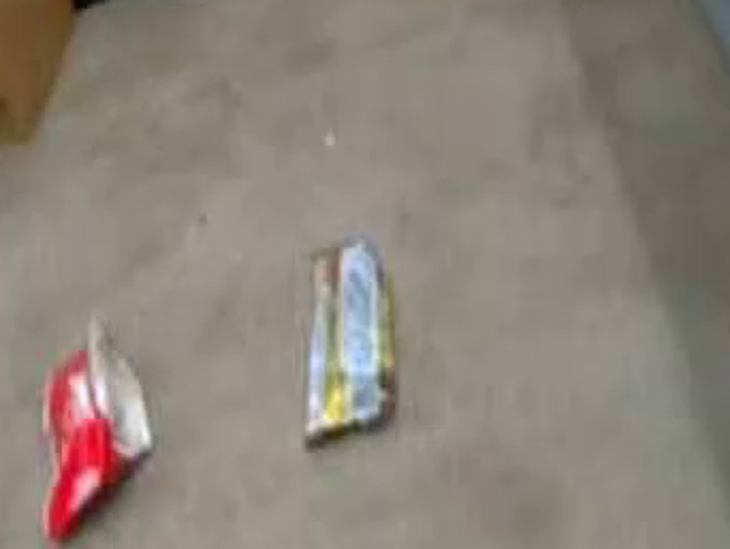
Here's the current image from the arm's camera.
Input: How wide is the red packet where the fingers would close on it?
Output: Approx. 87 mm
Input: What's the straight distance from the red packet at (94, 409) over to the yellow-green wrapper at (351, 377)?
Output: Approx. 208 mm
